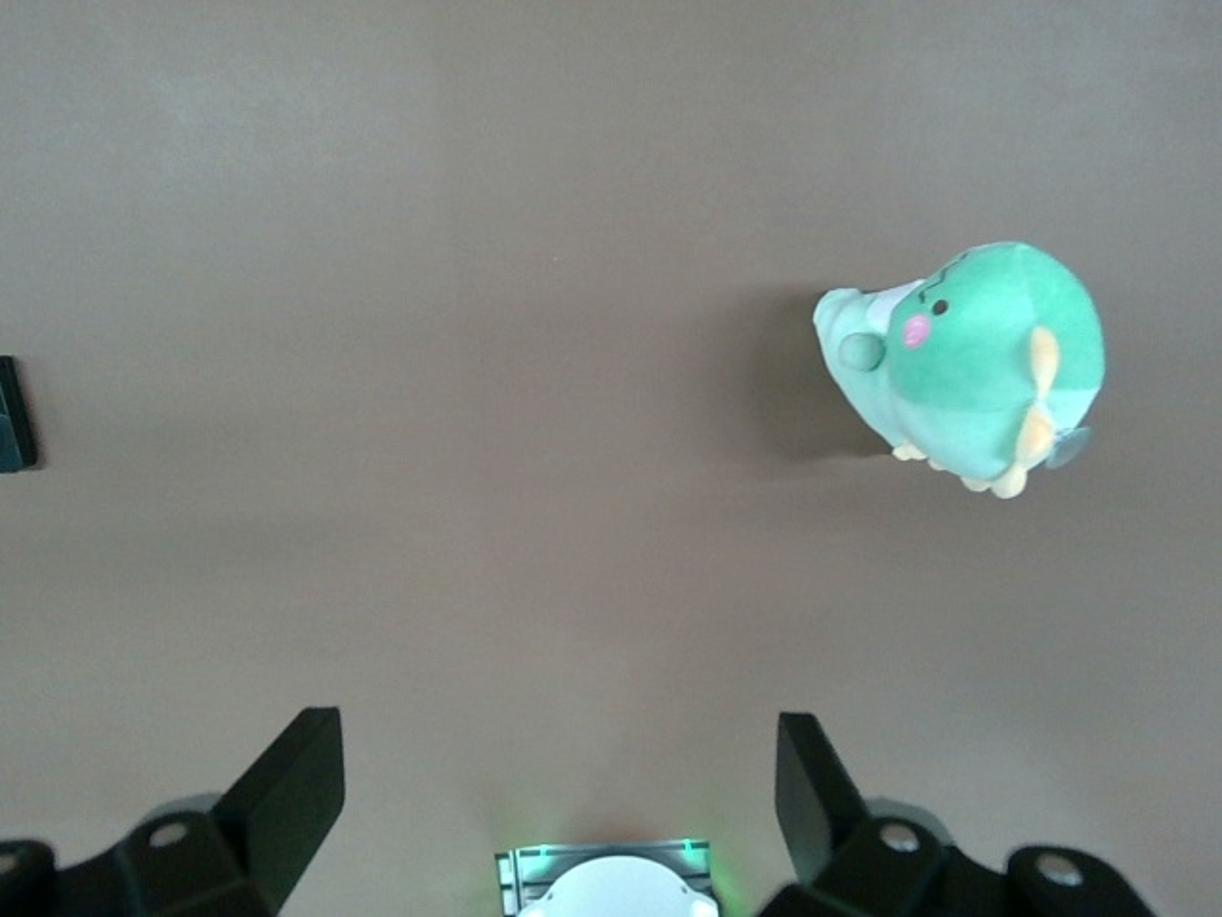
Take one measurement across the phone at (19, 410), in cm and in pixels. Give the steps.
True span ≈ 6.9 cm
Edge pixels: (19, 375), (19, 470)
Span in pixels = 470 − 375 = 95 px
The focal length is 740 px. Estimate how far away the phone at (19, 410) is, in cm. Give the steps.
Depth = focal length × true span ÷ span in pixels = 740 × 6.9 ÷ 95 = 53.7 cm
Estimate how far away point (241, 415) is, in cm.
53.7
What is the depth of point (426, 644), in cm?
60.3
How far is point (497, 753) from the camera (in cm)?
64.0
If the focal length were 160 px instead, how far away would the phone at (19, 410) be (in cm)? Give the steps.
Depth = focal length × true span ÷ span in pixels = 160 × 6.9 ÷ 95 = 11.6 cm
